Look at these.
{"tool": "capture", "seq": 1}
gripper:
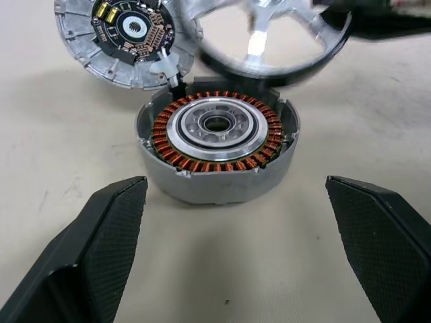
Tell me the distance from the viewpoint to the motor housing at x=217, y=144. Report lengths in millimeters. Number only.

137

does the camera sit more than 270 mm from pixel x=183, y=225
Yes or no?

No

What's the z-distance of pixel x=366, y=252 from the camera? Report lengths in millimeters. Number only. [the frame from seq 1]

77

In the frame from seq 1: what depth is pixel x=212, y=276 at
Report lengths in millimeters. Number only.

112

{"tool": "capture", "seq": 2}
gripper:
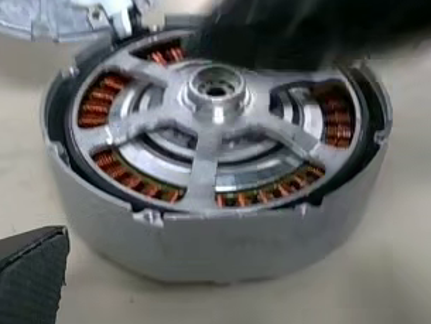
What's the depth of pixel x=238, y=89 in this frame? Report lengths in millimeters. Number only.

147

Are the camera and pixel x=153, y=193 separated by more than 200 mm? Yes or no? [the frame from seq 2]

No

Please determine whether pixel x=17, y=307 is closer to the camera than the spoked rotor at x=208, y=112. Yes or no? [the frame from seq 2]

Yes

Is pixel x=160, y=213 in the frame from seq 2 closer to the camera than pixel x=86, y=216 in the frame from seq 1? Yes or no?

No

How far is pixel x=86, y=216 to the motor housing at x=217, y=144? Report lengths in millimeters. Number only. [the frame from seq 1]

80

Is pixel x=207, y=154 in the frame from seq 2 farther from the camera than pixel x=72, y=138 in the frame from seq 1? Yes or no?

No

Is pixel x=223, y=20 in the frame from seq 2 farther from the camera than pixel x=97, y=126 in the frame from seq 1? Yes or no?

No

